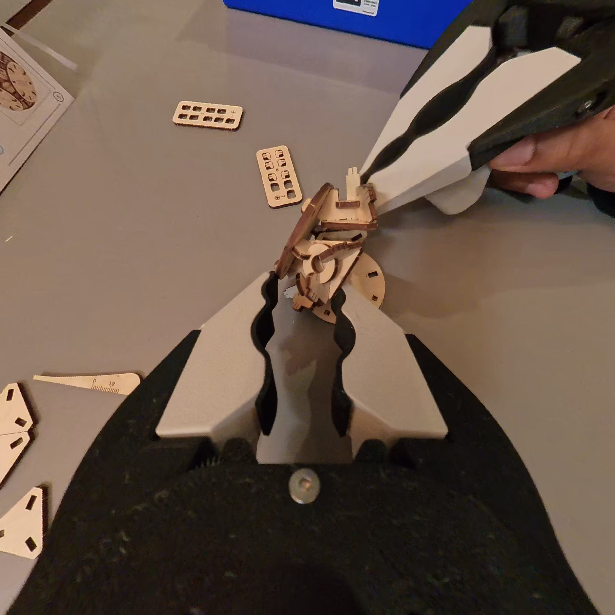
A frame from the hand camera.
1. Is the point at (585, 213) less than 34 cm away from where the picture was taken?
yes
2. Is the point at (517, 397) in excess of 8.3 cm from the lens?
yes
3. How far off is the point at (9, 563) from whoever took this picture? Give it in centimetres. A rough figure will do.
about 13 cm
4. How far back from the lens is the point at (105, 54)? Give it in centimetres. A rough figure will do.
about 24 cm
